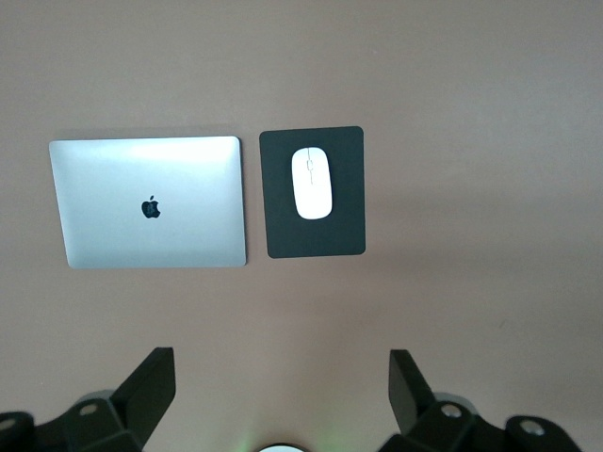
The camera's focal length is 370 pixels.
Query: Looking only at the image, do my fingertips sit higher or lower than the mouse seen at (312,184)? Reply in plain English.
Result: The fingertips are lower in the image.
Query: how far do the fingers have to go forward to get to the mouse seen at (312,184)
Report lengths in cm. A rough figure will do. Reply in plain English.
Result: That'd be 41 cm.
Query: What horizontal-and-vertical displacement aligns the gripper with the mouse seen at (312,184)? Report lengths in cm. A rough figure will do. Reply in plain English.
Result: 2 cm to the right and 10 cm up to line up with the mouse seen at (312,184).
